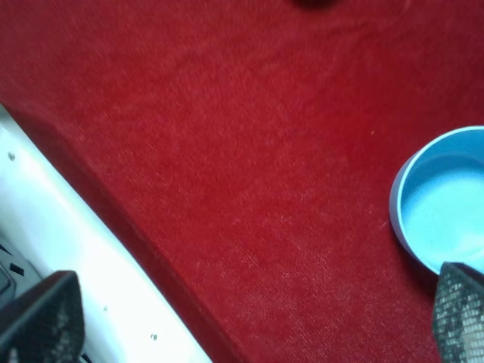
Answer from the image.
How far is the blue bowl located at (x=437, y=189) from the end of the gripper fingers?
Approx. 30.6 cm
